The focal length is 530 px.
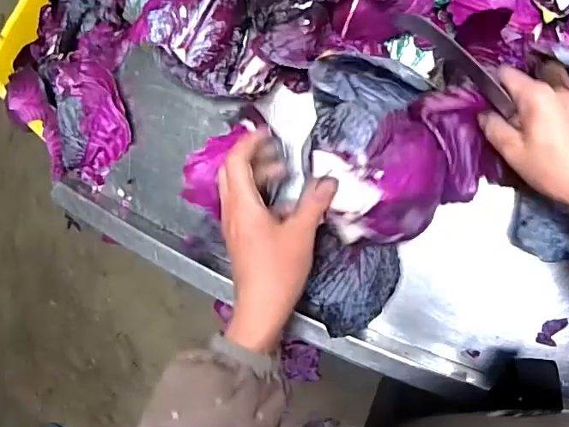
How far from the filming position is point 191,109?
49.9 cm

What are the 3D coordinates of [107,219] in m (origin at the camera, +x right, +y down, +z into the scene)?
(-0.172, 0.011, 0.493)

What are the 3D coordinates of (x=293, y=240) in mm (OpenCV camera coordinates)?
(6, 18, 358)

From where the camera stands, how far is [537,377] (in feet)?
1.19

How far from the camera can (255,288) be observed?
355mm

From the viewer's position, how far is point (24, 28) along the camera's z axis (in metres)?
0.84

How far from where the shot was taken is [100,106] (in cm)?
51.7

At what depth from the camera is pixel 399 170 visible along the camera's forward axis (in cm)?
35.4

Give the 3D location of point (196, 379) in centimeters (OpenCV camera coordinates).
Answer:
(-5.9, 11.1, 33.6)

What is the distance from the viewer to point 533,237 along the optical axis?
381 millimetres

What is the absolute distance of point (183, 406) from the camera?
0.33 metres

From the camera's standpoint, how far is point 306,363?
4.332 ft
